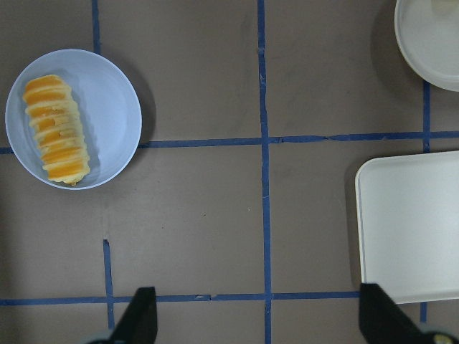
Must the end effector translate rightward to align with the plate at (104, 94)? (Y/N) N
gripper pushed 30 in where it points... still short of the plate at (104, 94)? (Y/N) N
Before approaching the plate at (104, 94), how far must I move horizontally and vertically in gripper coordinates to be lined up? 7.9 in to the left and 5.3 in up
